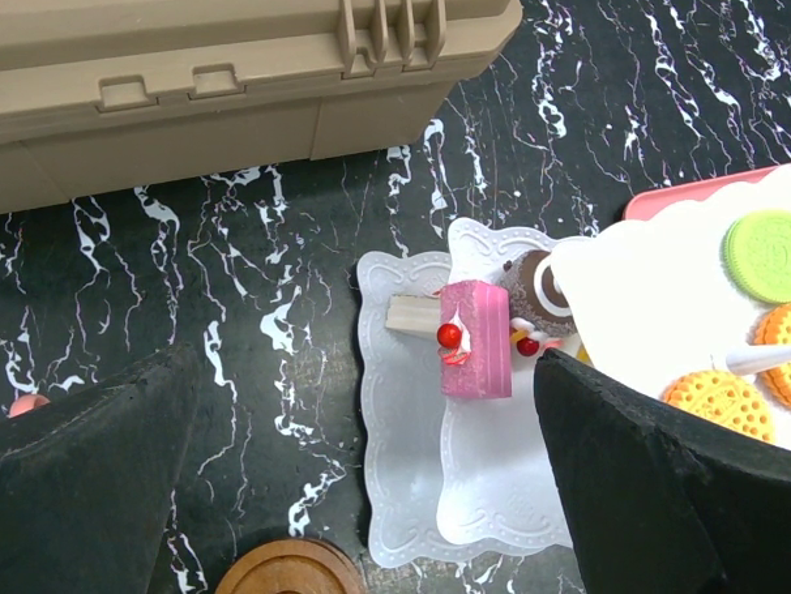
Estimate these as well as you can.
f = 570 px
(1) Is the round green pastry at pixel (773,255) positioned on the right or on the left of the pink pastry at pixel (474,300), as seen in the image?
Solution: Right.
(2) Relative to the pink pastry at pixel (474,300), where is the yellow dotted biscuit at pixel (712,394) along the camera's left/right, up/down and forward/back axes?
Solution: Right by 0.080 m, down by 0.036 m, back by 0.095 m.
(3) With a forward move of 0.18 m, do the fingertips end up beyond where they'd be level with the round green pastry at pixel (773,255)?
Solution: Yep.
(4) quick one: in the image, would the round green pastry at pixel (773,255) go down or up to get to the yellow dotted biscuit at pixel (712,394)?
Solution: Down.
